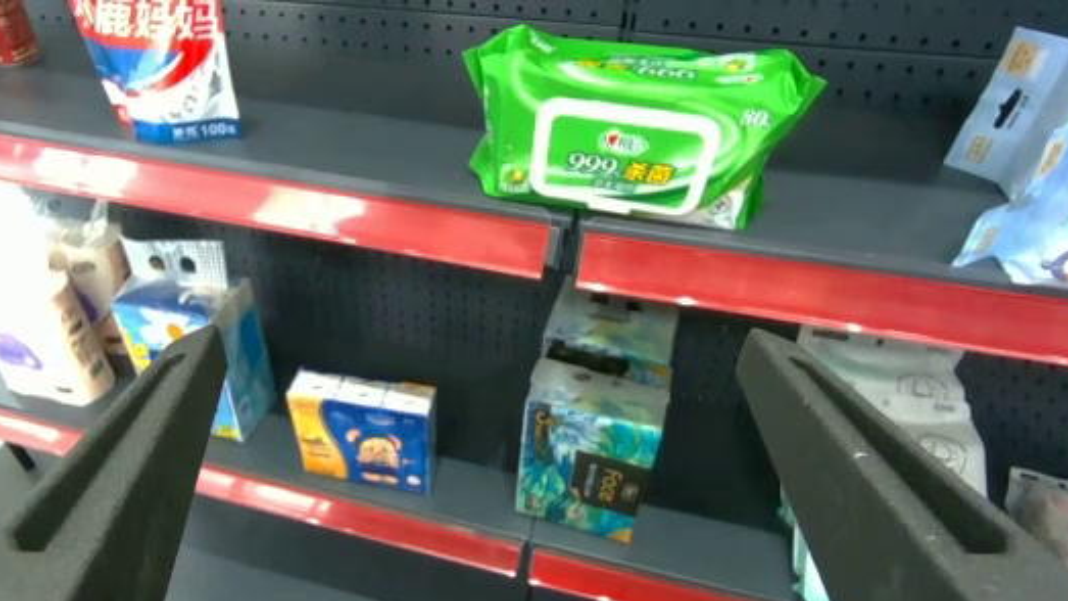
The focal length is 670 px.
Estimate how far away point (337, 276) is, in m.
0.918
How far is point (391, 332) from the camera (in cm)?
94.6
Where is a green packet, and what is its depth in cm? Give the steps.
Location: (638, 129)
Edge pixels: (485, 113), (778, 141)
Size in pixels = √((778 − 485)² + (141 − 113)²) = 294 px
Physical size ≈ 18.8 cm
Distance = focal length × physical size ÷ size in pixels = 670 × 18.8 ÷ 294 = 42.8 cm
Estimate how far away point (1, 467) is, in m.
1.315
